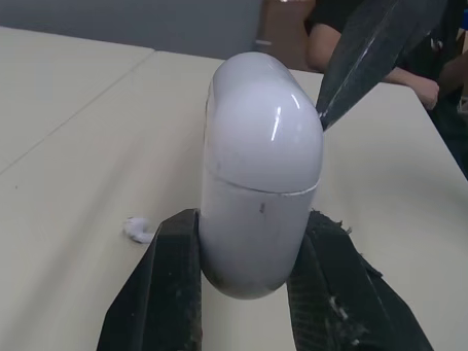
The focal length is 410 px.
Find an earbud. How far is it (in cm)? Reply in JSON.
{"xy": [138, 230], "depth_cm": 26.8}
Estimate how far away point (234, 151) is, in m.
0.066
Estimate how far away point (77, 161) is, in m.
0.342
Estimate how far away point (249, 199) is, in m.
0.067
